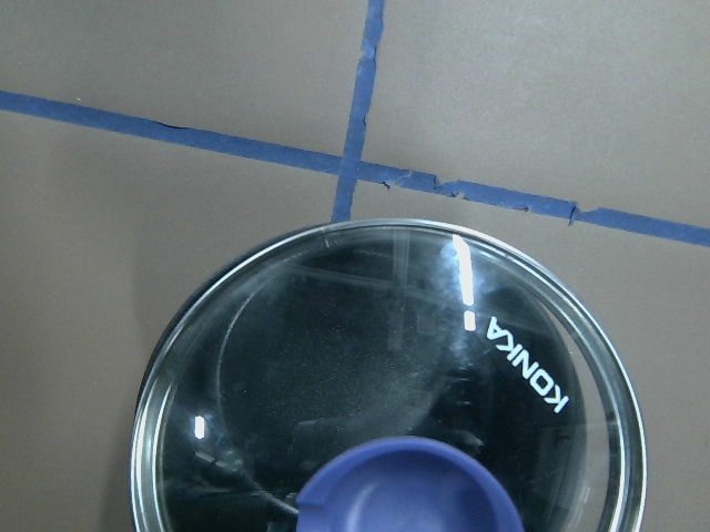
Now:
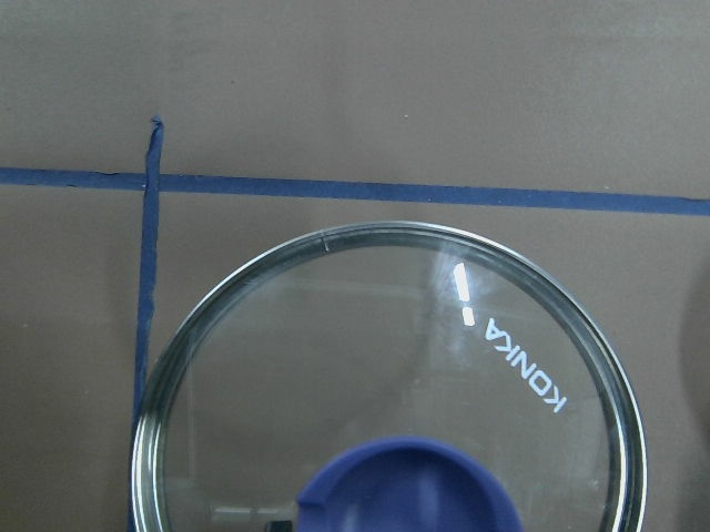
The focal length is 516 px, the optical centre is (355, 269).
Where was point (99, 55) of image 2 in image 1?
out of view
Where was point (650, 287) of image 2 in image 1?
[108, 210]
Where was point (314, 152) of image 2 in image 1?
out of view
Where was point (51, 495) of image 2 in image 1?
out of view
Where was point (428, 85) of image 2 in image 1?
out of view
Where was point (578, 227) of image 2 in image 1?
[39, 136]
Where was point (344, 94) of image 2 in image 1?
out of view
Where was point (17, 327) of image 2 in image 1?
out of view
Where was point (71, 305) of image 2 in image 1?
out of view
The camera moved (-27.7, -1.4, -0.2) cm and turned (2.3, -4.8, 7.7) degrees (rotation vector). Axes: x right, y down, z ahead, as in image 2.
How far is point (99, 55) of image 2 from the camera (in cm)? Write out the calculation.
Same point in image 1: out of view, so can't triangulate
Estimated depth ≈ 29.9 cm
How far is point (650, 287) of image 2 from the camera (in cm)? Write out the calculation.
Same point in image 1: (108, 210)
Lens distortion: small
Corrected for the turn = (108, 210) rotated by (-2.3, 4.8, -7.7) degrees = (156, 262)
Parallax in x = 156 − 650 = -494 px
Pixels from centre = 156 − 355 = -199 px
Depth = (focal length × move right − pixels from centre × move ahead) / parallax = (516 × (-27.7) − (-199) × (-0.2)) / (-494) = (-14293.2 − 39.8) / (-494) = -14333 / (-494) = 29.0 cm
